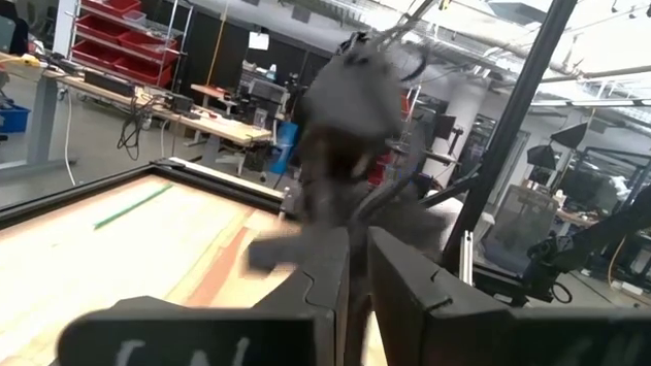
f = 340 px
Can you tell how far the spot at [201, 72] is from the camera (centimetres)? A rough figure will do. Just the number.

458

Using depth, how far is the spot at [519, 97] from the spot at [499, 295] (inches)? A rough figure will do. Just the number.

18

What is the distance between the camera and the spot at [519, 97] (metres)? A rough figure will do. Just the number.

0.72

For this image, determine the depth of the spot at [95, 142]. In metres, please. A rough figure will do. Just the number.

3.44

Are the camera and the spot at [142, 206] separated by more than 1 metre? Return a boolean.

False

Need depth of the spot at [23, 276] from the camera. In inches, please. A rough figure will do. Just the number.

14

